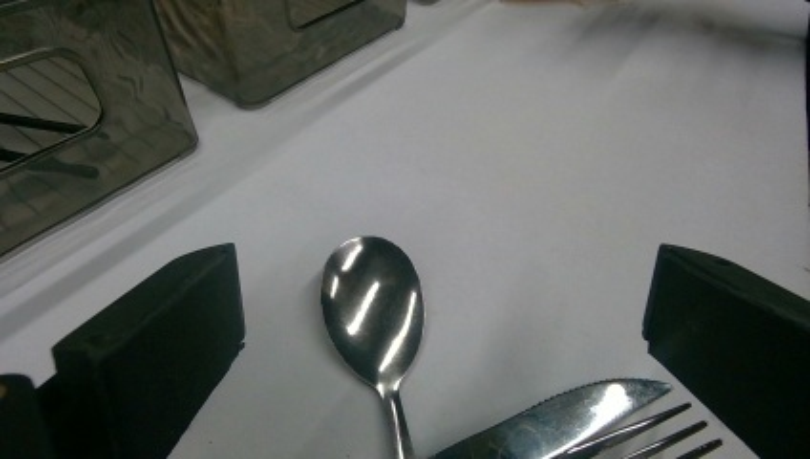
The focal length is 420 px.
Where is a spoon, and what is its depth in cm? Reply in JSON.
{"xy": [373, 305], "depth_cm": 14.2}
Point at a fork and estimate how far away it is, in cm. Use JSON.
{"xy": [618, 435], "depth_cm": 12.6}
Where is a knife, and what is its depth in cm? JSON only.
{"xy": [541, 433], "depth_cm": 12.4}
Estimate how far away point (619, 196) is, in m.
0.204
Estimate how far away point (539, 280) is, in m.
0.166
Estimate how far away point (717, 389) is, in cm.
7.0
